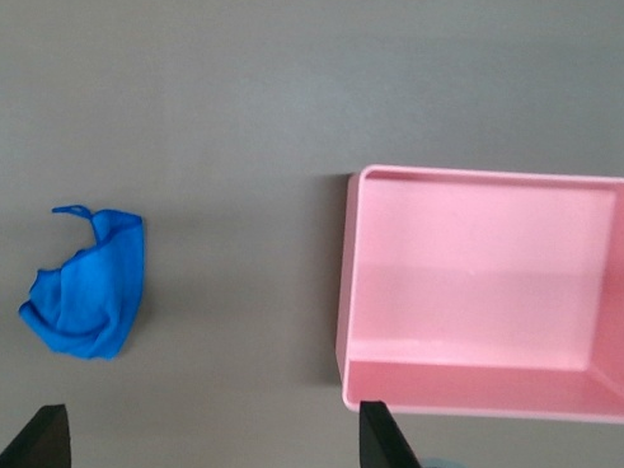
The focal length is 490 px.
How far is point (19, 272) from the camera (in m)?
0.579
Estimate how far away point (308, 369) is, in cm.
59.0
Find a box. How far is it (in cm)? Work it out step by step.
Pixel: (496, 288)
Endpoints: (491, 415), (504, 173)
Size in pixels = √((504 − 491)² + (415 − 173)²) = 242 px
Actual size ≈ 25.9 cm
Distance from the camera = focal length × actual size ÷ size in pixels = 490 × 25.9 ÷ 242 = 52.4 cm
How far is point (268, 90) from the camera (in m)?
0.539
